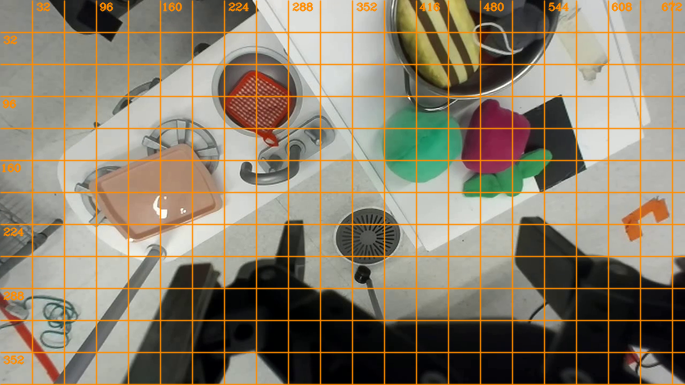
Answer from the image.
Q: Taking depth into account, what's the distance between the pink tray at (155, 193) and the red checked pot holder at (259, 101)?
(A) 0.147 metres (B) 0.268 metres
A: B
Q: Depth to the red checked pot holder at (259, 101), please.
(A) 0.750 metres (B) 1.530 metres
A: A
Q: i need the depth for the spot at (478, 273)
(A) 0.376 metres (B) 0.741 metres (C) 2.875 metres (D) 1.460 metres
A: D
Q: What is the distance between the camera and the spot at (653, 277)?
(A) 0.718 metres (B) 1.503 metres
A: B
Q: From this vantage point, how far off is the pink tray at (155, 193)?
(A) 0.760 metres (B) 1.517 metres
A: A
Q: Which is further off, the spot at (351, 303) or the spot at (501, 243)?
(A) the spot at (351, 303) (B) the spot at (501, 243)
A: B
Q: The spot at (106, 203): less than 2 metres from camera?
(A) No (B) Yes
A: B
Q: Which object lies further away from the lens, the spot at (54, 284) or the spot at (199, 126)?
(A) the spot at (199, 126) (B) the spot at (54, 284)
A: B
